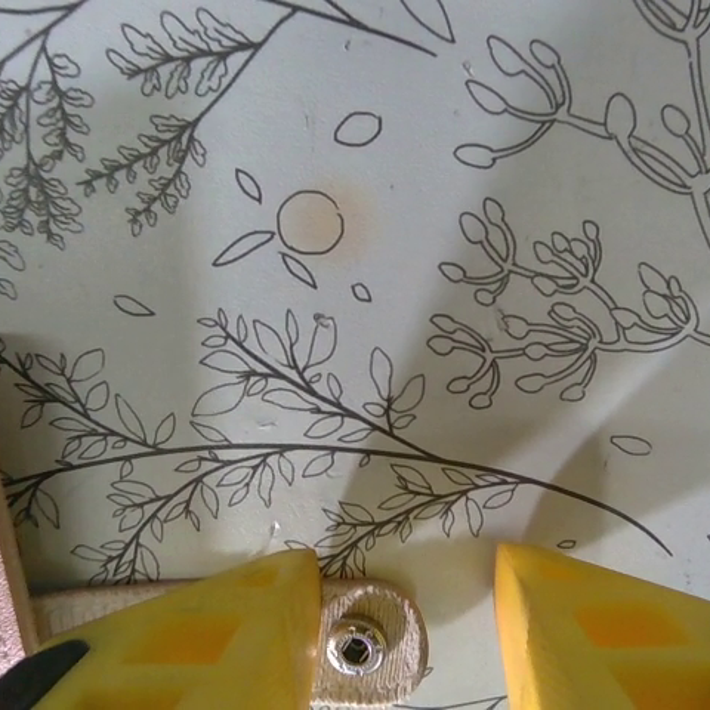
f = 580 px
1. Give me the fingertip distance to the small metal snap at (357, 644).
0.017 m
